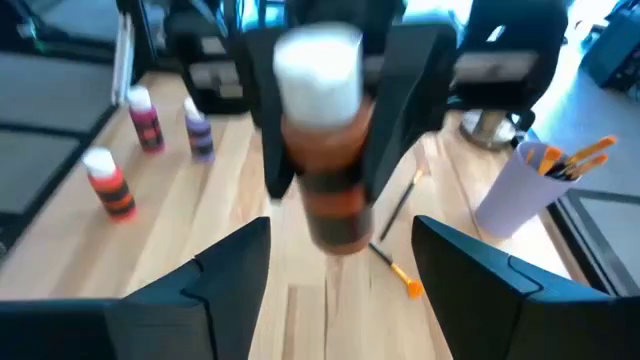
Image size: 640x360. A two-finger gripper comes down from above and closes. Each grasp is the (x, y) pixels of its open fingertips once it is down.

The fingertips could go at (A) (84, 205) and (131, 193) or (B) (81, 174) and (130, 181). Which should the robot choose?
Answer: B

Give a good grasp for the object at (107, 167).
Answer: [[79, 187], [131, 168]]

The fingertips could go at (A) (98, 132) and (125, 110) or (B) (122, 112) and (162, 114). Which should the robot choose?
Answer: B

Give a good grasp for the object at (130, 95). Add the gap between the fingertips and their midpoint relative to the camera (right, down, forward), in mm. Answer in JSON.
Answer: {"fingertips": [[122, 115], [162, 107]], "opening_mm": 53, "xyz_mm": [-247, -92, 455]}

